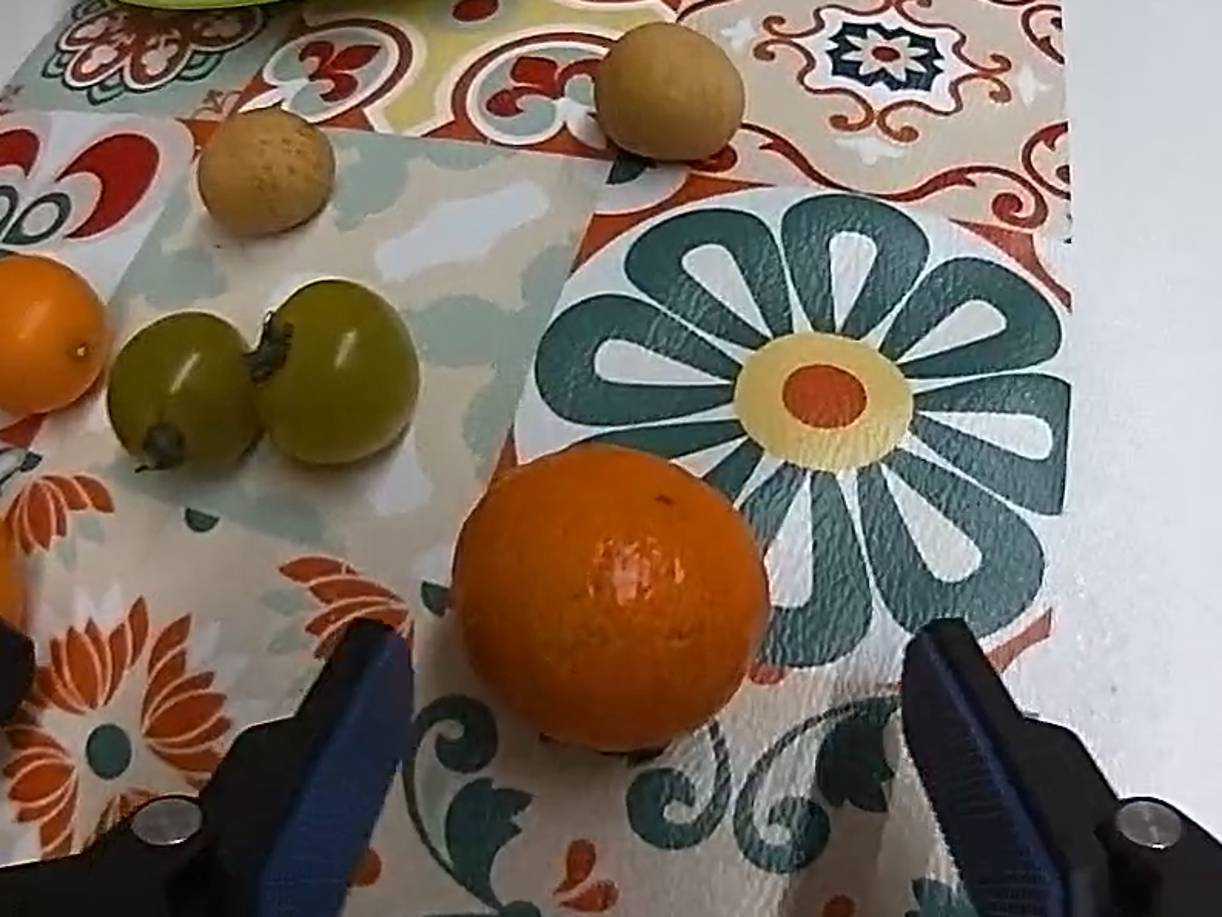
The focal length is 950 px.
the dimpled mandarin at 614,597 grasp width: 1.6 in
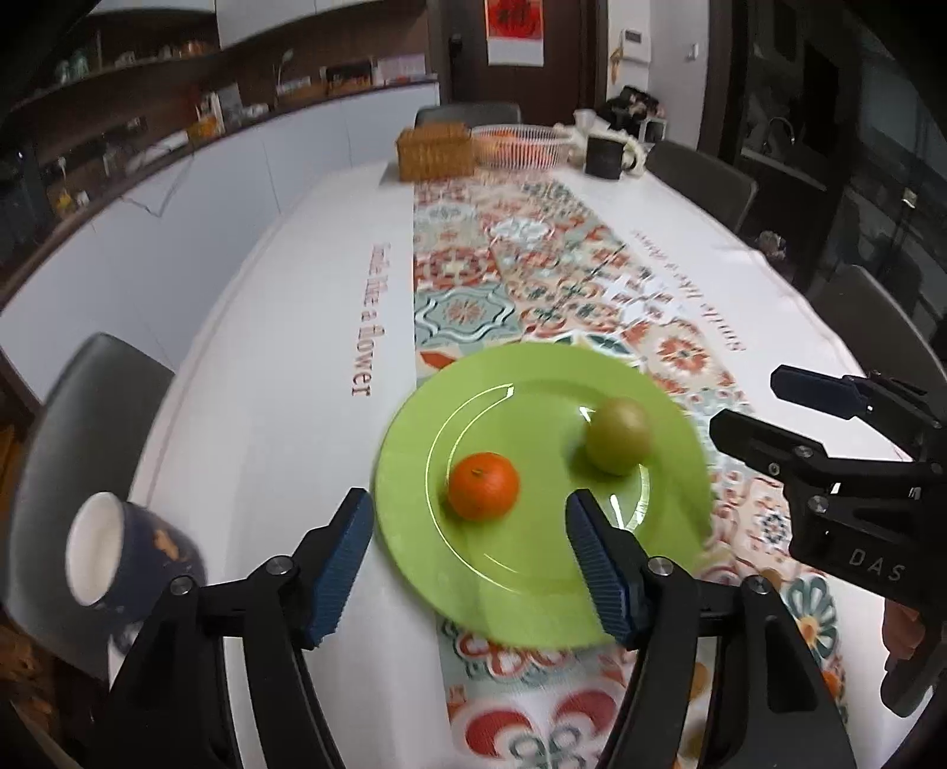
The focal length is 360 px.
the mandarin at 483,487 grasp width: 1.6 in
